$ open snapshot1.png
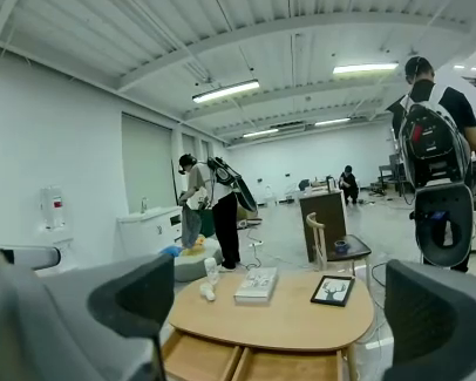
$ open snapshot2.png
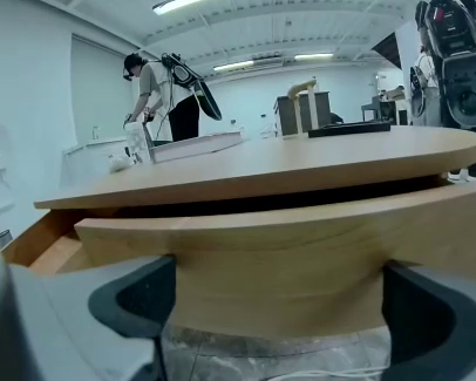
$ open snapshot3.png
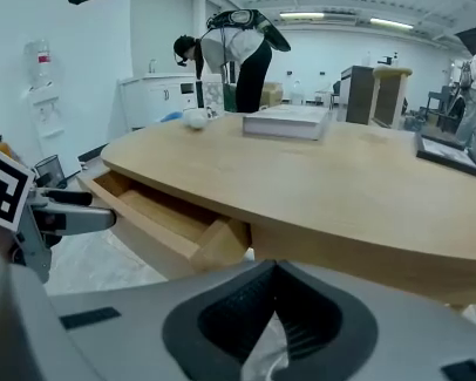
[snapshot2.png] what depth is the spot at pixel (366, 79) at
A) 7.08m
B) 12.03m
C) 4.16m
C
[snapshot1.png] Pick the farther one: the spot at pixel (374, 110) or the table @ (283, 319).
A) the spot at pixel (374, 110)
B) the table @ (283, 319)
A
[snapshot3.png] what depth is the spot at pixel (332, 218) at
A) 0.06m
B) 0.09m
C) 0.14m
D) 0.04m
C
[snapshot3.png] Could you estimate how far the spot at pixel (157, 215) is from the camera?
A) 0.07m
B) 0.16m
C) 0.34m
C
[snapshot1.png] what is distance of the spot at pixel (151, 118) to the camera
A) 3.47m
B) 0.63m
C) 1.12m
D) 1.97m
A
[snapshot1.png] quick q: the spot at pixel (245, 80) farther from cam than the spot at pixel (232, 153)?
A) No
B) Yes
A
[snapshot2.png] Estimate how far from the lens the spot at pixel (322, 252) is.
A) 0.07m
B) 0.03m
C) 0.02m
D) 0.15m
A
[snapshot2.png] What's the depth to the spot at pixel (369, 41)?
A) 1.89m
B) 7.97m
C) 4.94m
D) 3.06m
D
